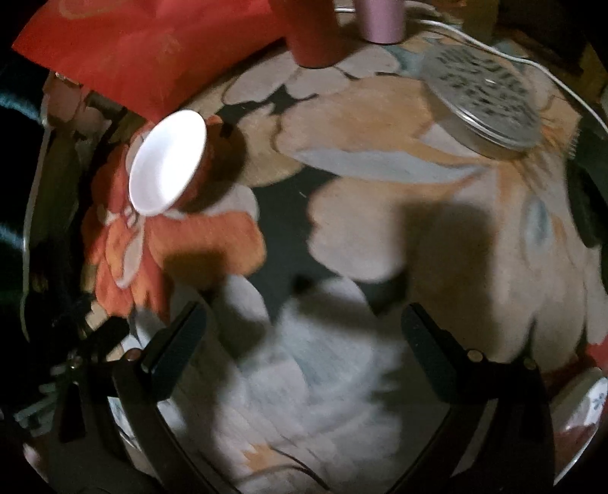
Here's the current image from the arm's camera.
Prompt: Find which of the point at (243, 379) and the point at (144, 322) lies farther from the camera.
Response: point at (144, 322)

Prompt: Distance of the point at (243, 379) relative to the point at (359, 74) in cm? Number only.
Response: 33.8

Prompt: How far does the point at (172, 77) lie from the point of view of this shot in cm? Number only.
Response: 20.1

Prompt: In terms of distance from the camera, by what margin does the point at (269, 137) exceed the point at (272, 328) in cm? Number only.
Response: 3.0

